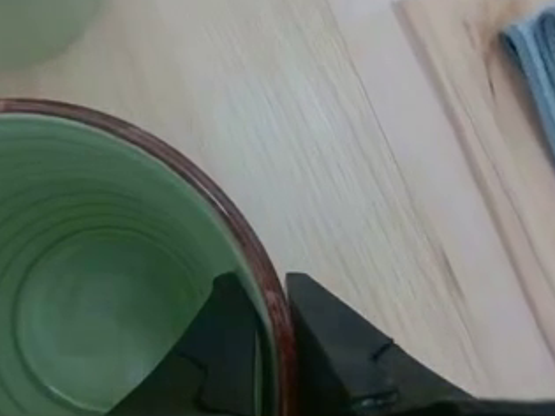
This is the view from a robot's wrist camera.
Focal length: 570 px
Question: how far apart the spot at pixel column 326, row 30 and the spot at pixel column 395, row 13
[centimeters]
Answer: My estimate is 6.9 cm.

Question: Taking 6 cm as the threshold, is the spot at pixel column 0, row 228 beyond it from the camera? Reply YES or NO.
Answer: YES

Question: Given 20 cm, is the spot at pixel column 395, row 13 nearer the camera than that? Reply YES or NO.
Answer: NO

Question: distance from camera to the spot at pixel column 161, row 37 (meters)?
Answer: Looks like 0.200 m.

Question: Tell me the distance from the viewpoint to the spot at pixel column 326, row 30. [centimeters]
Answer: Its depth is about 20.7 cm.

